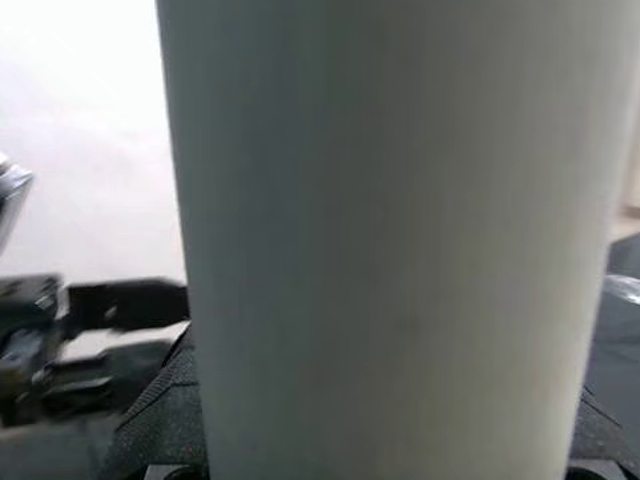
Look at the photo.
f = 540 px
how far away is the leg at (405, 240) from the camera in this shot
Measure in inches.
1.9 in
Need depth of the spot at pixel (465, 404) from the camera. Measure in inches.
2.1 in
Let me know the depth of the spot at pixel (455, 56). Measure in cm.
4.3 cm
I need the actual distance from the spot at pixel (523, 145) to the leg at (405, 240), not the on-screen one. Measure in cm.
1.3 cm
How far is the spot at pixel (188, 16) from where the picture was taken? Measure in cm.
4.8 cm
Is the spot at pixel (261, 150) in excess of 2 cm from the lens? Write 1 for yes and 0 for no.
1
